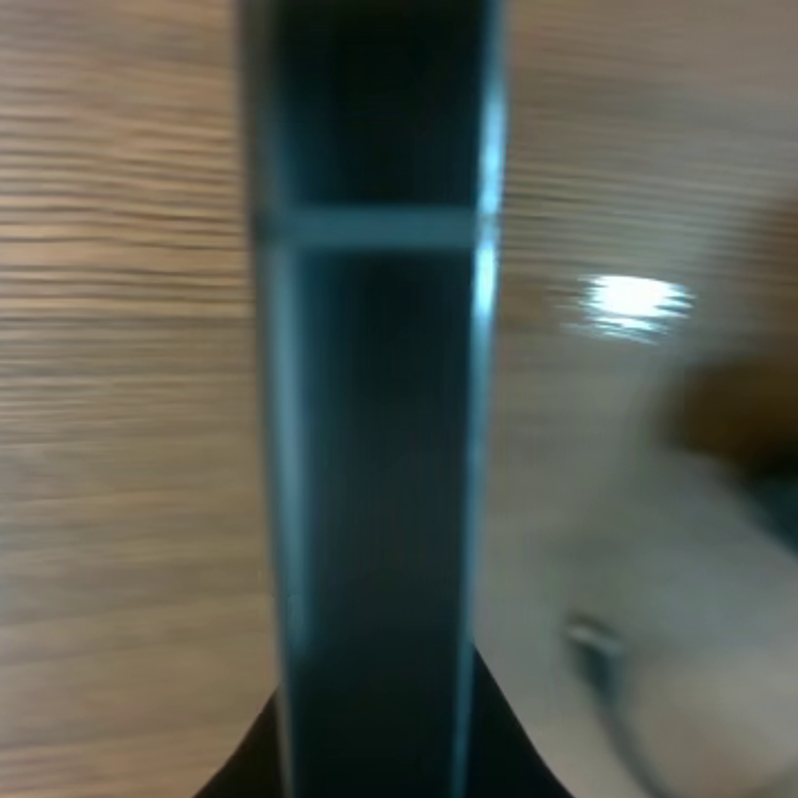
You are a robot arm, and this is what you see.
* **sensor-to-phone seen at (371, 382) distance (inches):** 1.9
* **Wrist camera up/down from the gripper's centerline toward the phone seen at (371, 382):** up
